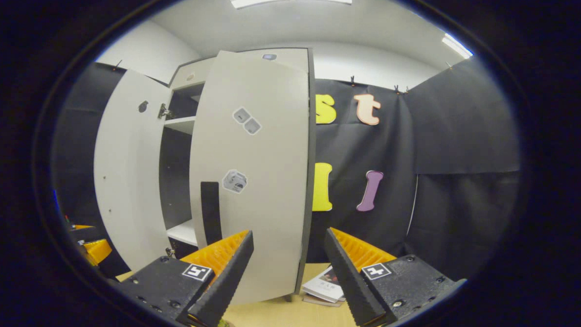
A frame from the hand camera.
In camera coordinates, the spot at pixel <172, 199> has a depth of 0.46 m.
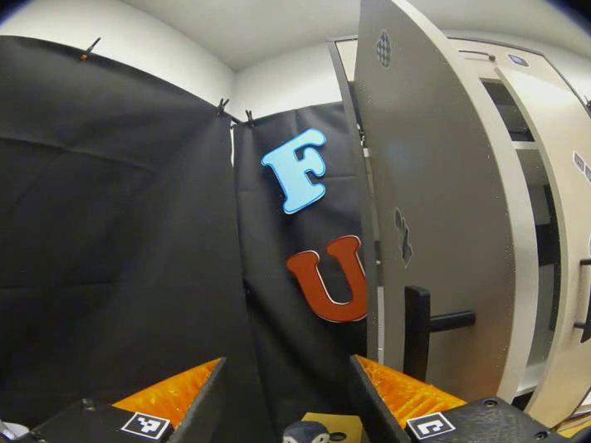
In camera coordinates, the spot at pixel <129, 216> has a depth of 0.62 m.
